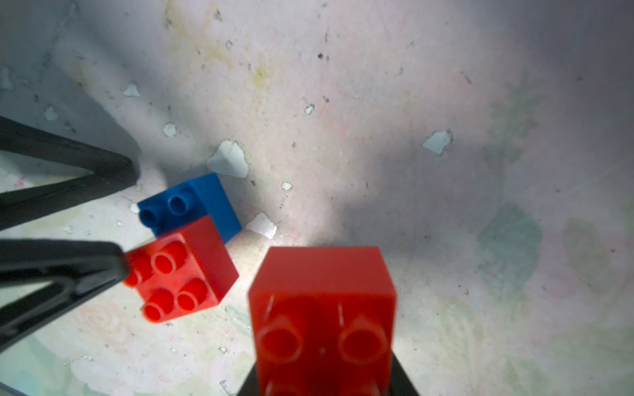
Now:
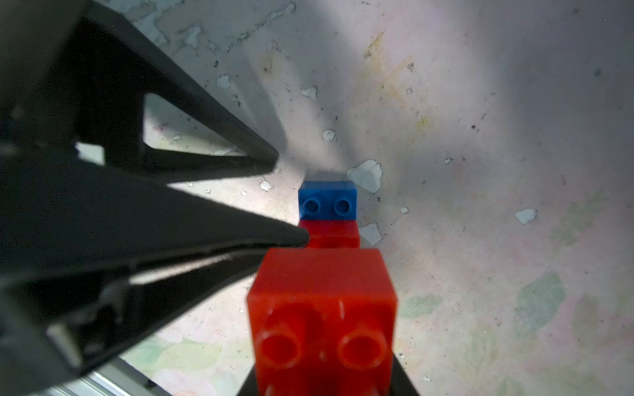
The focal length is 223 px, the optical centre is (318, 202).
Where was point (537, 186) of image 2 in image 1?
[435, 98]
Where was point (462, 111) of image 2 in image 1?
[298, 42]
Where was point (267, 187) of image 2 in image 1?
[137, 209]
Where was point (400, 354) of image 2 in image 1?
hidden
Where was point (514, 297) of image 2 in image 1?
[470, 251]
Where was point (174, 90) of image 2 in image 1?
moved
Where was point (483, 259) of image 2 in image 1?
[407, 215]
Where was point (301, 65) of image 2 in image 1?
[110, 64]
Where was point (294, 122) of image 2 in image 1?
[130, 130]
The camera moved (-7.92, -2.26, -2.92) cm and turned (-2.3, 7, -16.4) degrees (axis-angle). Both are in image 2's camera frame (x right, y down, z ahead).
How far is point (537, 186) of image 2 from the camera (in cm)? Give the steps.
In image 1: (435, 98)
Lens distortion: small, but non-square pixels can throw off triangulation
Depth ≈ 13.0 cm
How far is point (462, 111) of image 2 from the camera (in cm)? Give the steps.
In image 1: (298, 42)
Lens distortion: small, but non-square pixels can throw off triangulation
Depth ≈ 12.1 cm
